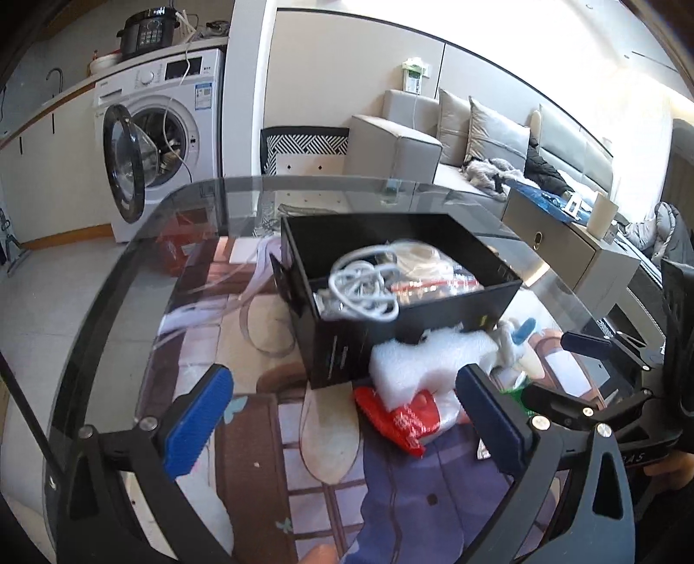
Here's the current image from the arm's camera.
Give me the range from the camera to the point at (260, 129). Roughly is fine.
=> In camera coordinates, the point at (260, 129) has a depth of 116 cm.
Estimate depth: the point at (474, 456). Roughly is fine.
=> Relative to the camera, the point at (474, 456) sits at a depth of 15 cm.
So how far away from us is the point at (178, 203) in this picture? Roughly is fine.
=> The point at (178, 203) lies at roughly 39 cm from the camera.
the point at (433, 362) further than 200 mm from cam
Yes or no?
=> No
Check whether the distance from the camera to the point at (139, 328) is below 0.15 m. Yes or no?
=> No
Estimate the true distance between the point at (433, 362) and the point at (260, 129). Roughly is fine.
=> The direct distance between the point at (433, 362) and the point at (260, 129) works out to 142 cm.
